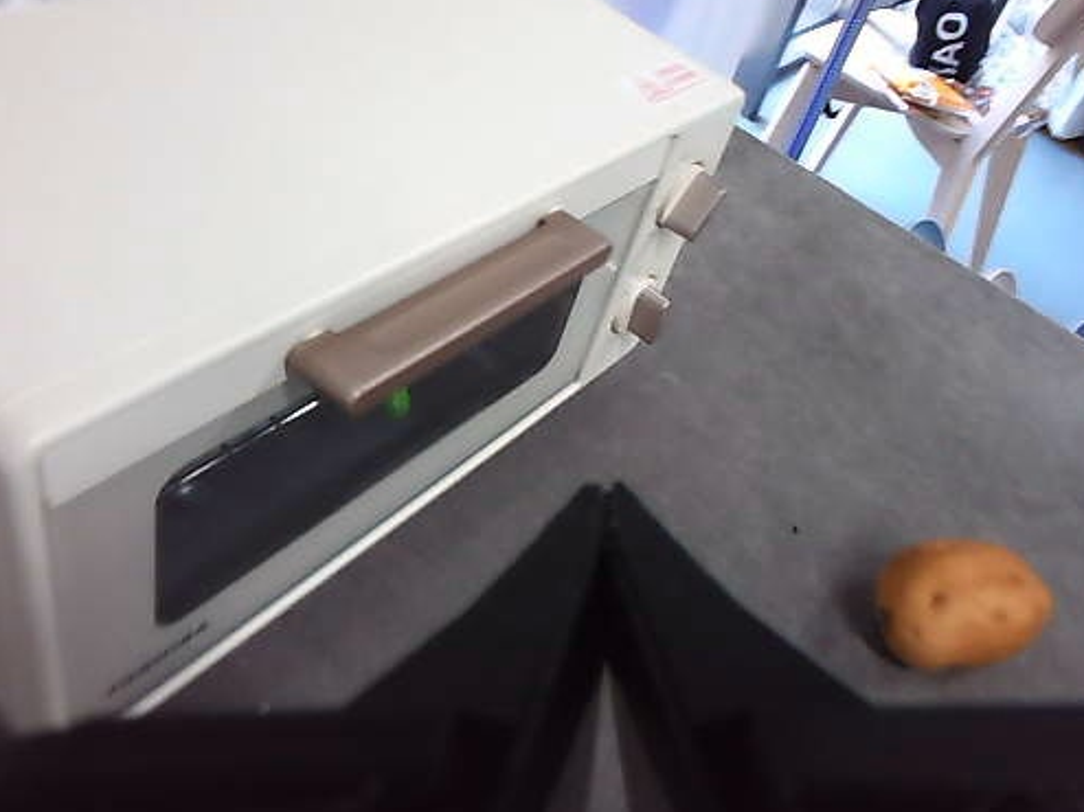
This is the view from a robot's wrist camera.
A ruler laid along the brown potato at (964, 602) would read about 87 mm.
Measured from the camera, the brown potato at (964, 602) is 486 mm away.
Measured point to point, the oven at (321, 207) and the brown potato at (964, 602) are 357 mm apart.
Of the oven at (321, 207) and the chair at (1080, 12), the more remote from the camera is the chair.
